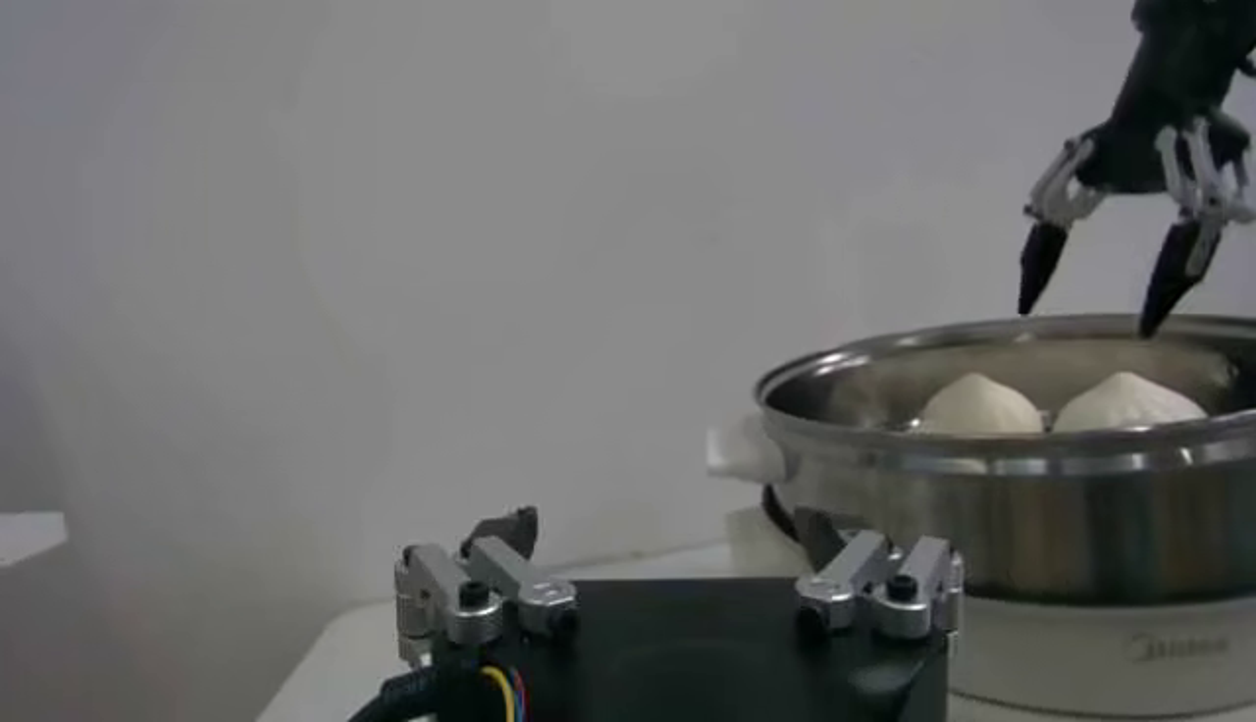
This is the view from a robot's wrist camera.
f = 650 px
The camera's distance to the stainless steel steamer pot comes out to 0.244 meters.
